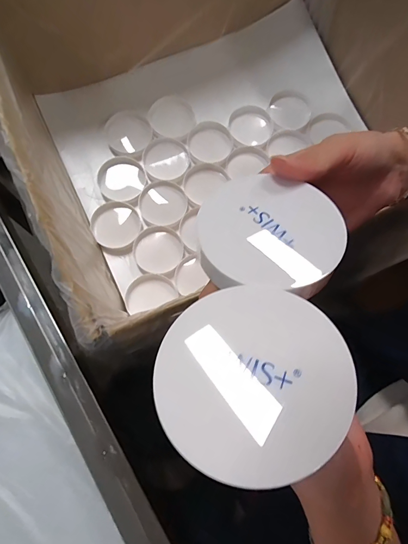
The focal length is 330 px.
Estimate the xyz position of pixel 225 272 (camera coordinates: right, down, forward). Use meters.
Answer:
(0.010, 0.000, 0.158)

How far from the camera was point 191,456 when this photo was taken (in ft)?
0.381

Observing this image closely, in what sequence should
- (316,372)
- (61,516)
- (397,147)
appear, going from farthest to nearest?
1. (61,516)
2. (397,147)
3. (316,372)

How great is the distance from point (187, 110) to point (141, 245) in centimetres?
25.9

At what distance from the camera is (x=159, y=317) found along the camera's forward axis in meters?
0.296

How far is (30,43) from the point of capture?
47.1 cm

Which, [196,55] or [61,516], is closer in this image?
[61,516]

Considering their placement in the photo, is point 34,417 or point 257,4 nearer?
point 34,417

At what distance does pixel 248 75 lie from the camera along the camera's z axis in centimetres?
60.5

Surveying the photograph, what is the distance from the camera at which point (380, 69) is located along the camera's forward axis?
1.766ft

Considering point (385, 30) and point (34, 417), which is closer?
point (34, 417)

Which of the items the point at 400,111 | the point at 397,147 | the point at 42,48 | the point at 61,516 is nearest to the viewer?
the point at 397,147

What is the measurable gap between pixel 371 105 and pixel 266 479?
2.160 feet

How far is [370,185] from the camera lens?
0.230 metres

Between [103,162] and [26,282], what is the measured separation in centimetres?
29.8

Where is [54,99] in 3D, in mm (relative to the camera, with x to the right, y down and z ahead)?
(-271, -313, 598)

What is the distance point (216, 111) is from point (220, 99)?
0.028 metres

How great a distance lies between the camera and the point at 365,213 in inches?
9.55

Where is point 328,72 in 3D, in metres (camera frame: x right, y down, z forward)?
(0.229, -0.368, 0.607)

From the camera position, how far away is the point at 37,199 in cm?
30.5

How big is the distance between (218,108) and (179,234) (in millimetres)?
259

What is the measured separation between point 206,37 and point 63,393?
64.6 centimetres

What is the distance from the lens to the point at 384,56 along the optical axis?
521 millimetres
